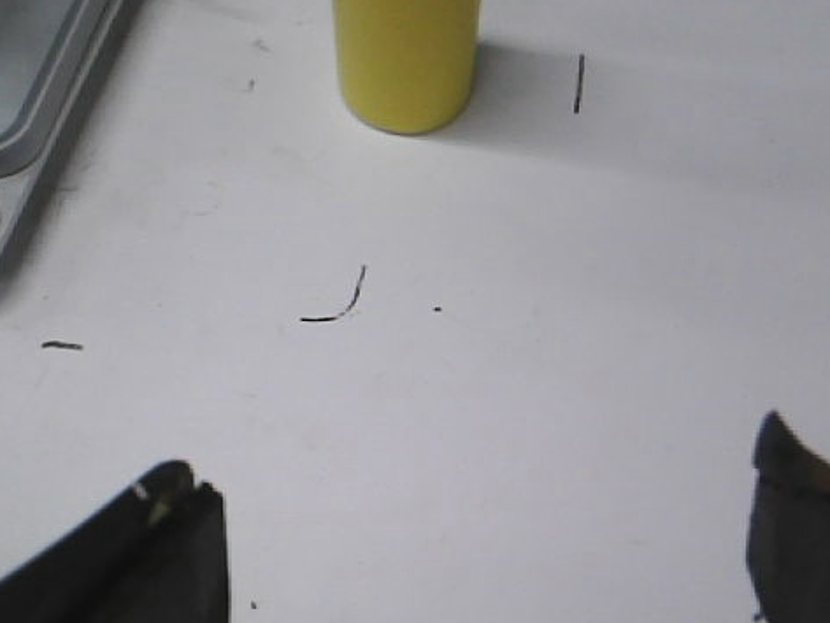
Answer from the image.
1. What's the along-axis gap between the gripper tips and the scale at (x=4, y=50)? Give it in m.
around 0.270 m
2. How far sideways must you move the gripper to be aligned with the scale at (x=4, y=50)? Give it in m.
left: 0.195 m
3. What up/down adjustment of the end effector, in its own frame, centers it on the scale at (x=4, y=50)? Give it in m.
up: 0.033 m
